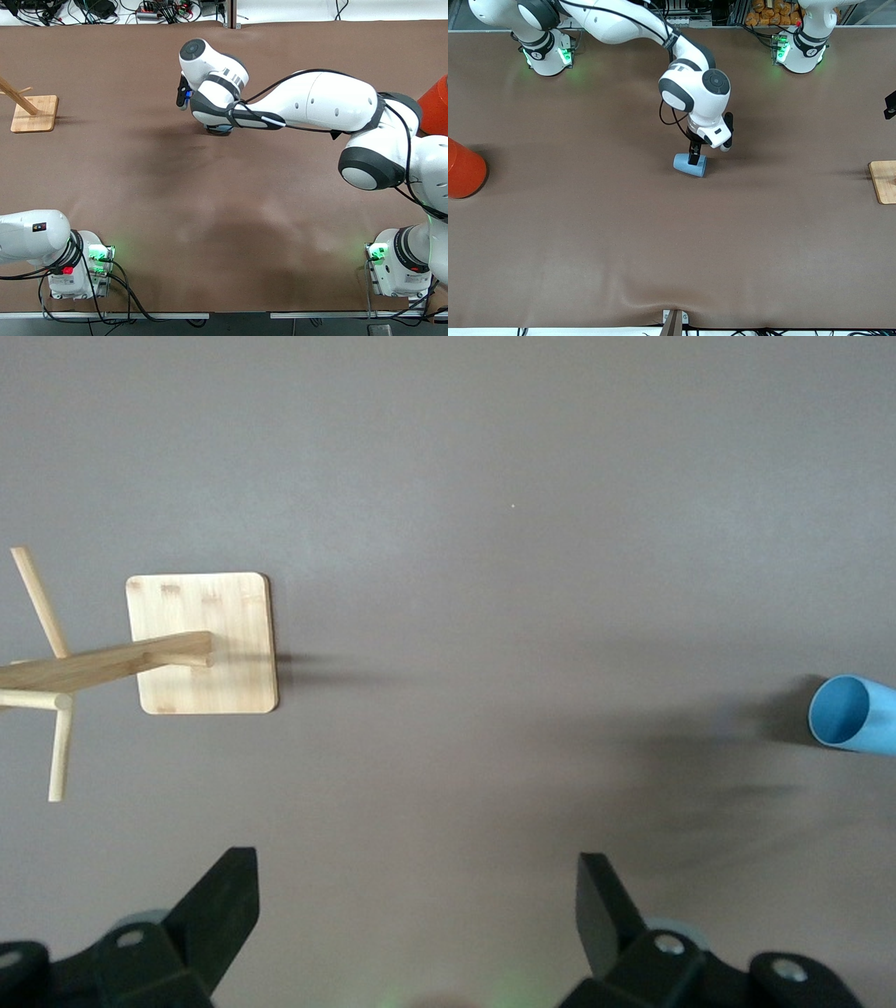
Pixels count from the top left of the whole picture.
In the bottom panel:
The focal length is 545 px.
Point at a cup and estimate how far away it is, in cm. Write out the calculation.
Pixel: (854, 715)
Edge pixels: (850, 751), (858, 676)
Apparent span = sqrt((858 - 850)^2 + (751 - 676)^2) = 75 px
Real span: about 7.9 cm
Depth = focal length * real span / apparent span = 545 * 7.9 / 75 = 57.4 cm
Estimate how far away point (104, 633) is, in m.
0.623
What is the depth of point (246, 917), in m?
0.145
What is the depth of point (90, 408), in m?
0.580
